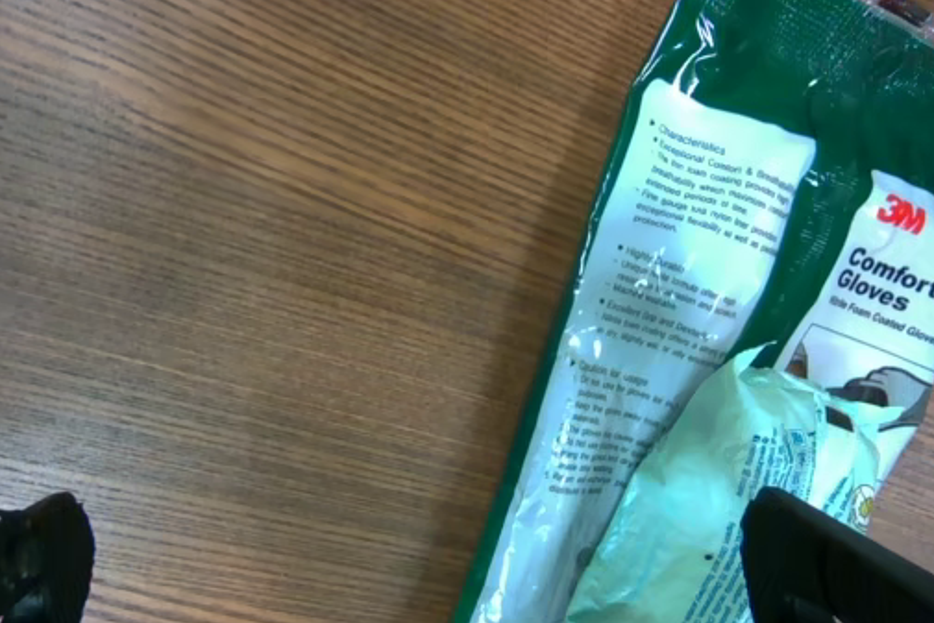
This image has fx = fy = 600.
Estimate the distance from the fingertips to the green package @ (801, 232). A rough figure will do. around 14 centimetres
